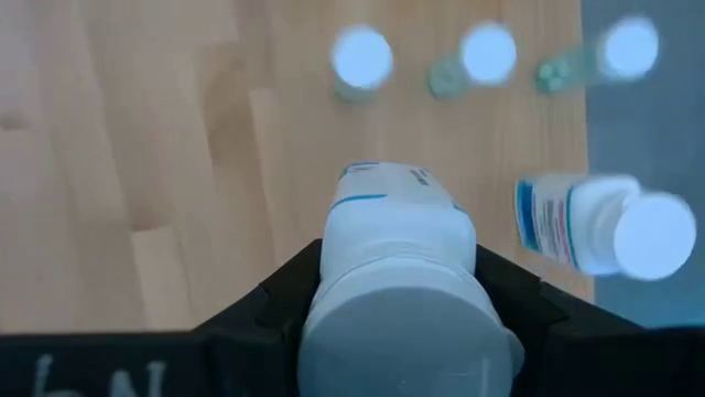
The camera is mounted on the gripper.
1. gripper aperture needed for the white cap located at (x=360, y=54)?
About 1.1 inches.
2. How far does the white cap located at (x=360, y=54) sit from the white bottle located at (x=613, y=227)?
About 5.4 inches.
